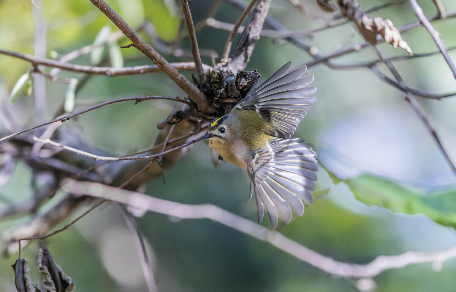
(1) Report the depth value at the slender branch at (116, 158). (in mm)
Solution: ~391 mm
